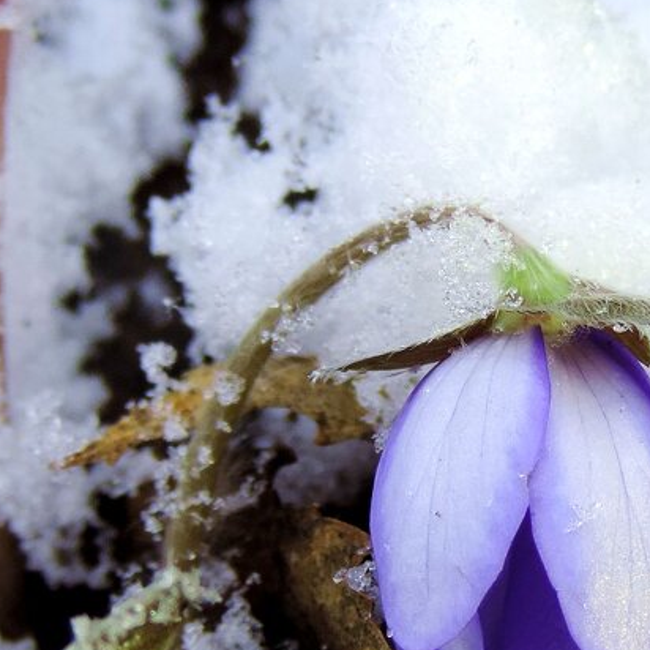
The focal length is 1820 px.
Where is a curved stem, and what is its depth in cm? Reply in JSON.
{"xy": [253, 365], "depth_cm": 7.2}
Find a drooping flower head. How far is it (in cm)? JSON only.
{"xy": [541, 508], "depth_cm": 6.2}
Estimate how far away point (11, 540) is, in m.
0.083
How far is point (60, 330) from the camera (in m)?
0.088
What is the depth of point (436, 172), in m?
0.079
